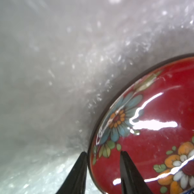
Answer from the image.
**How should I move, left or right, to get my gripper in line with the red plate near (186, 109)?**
Right.

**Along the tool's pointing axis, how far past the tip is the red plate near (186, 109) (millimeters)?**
36 mm.

